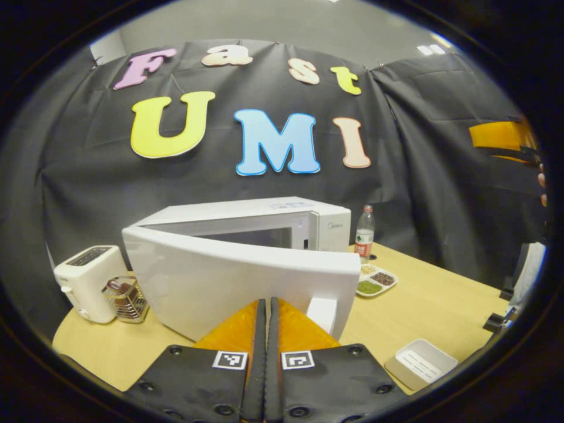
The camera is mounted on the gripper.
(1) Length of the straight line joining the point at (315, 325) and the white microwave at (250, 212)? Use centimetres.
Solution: Around 27.8 cm
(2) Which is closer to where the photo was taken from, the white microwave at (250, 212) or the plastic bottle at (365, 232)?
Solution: The white microwave
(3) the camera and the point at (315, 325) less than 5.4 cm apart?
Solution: No
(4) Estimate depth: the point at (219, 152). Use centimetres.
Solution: Around 64.6 cm
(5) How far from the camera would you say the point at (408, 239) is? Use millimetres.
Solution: Around 955 mm
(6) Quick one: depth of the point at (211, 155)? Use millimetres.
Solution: Around 635 mm
